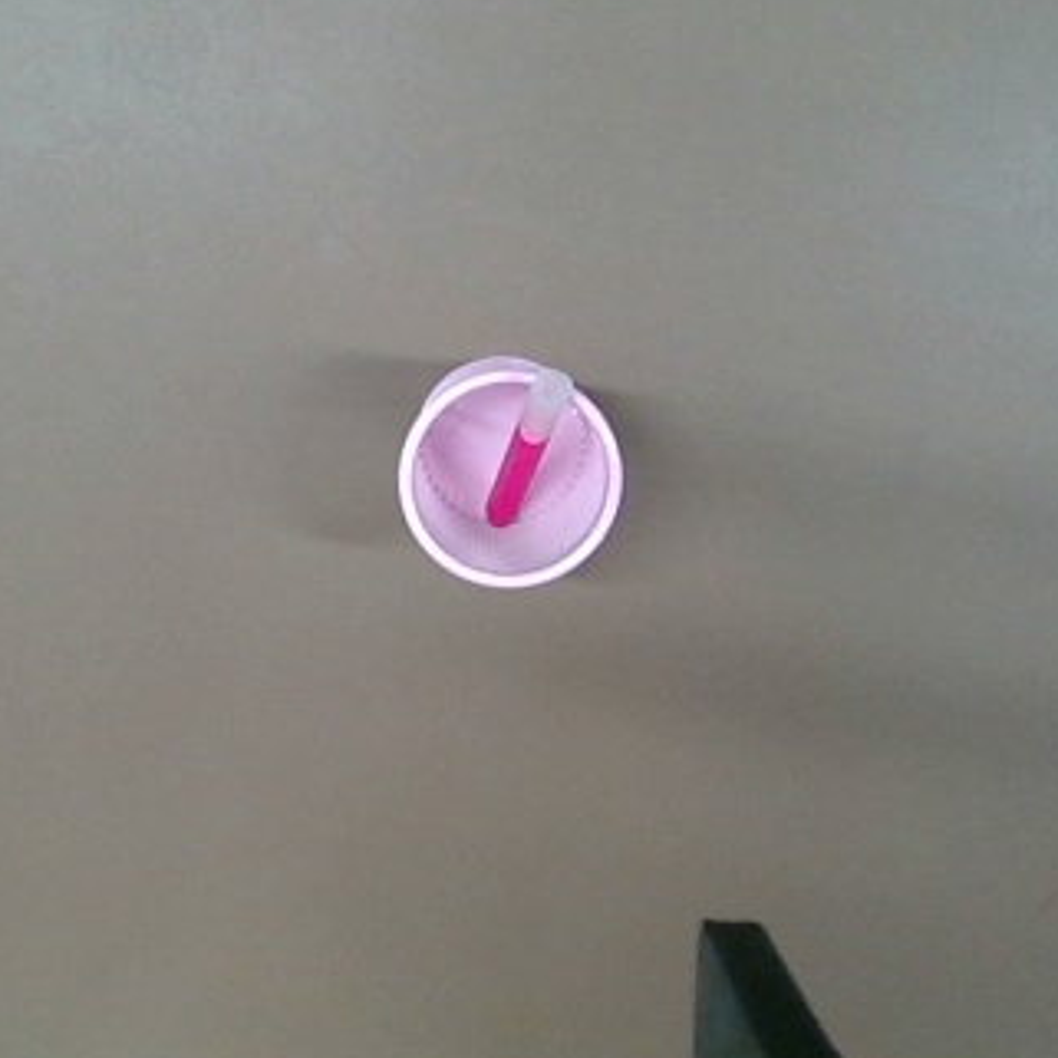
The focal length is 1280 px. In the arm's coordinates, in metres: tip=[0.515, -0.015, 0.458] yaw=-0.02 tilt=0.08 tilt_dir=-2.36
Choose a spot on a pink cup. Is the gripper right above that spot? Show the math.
Pink cup: at (453, 449)
Where the gripper would land: (434, 517)
Offset right in the picture ≈ 0.008 m
Offset up in the picture ≈ 0.027 m
Picture right, in the arm's axes = (cos(yaw), sin(yaw)) = (cos(-0.02), sin(-0.02)) = (1.000, -0.020)
Picture up, in the arm's axes = (-sin(yaw), cos(yaw)) = (0.020, 1.000)
Move = offset right * picture right + offset up * picture up = 0.008 * (1.000, -0.020) + 0.027 * (0.020, 1.000) = (0.009, 0.027) m
New position = tip + move = (0.515, -0.015) + (0.009, 0.027) = (0.524, 0.012) m
Distance to move = sqrt(0.009^2 + 0.027^2) = 0.028 m
Lined up (within 0.02 m)? 0.028 >= 0.02, so no
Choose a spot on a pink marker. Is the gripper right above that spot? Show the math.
Pink marker: at (548, 387)
Where the gripper would land: (434, 517)
Offset right in the picture ≈ 0.050 m
Offset up in the picture ≈ 0.059 m
Picture right, in the arm's axes = (cos(yaw), sin(yaw)) = (cos(-0.02), sin(-0.02)) = (1.000, -0.020)
Picture up, in the arm's axes = (-sin(yaw), cos(yaw)) = (0.020, 1.000)
Move = offset right * picture right + offset up * picture up = 0.050 * (1.000, -0.020) + 0.059 * (0.020, 1.000) = (0.051, 0.058) m
New position = tip + move = (0.515, -0.015) + (0.051, 0.058) = (0.566, 0.043) m
Distance to move = sqrt(0.051^2 + 0.058^2) = 0.077 m
Lined up (within 0.02 m)? 0.077 >= 0.02, so no
